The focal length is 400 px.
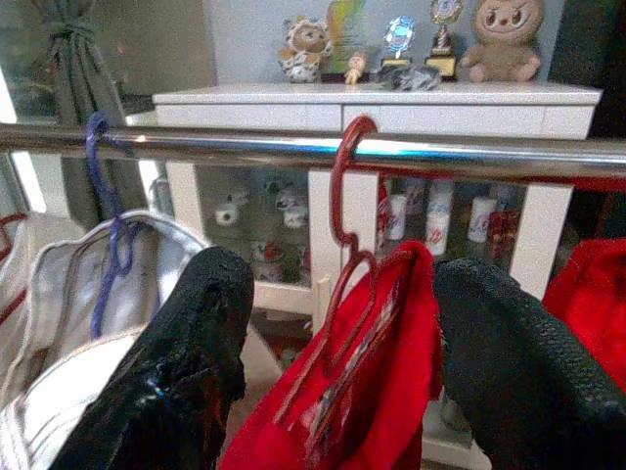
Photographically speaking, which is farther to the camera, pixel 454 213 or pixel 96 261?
pixel 454 213

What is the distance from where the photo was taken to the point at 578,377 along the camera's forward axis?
0.201 ft

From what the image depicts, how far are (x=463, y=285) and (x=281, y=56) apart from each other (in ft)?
3.360

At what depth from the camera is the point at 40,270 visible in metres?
0.297

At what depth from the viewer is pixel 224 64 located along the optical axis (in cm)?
111.7

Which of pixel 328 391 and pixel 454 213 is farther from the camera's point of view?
pixel 454 213

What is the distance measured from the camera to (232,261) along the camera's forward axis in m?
0.088

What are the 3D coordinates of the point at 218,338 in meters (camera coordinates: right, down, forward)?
(-0.017, 0.020, 0.072)

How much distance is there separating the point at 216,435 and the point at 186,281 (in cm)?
2.9

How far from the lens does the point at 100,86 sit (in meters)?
1.049

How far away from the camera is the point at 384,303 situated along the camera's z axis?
0.942 feet

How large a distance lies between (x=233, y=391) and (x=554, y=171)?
0.207 metres

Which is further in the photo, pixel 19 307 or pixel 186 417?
pixel 19 307

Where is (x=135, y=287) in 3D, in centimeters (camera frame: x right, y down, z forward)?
(-14.1, 4.5, 31.2)

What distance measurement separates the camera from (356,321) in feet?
0.910

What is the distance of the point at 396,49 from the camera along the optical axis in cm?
89.6
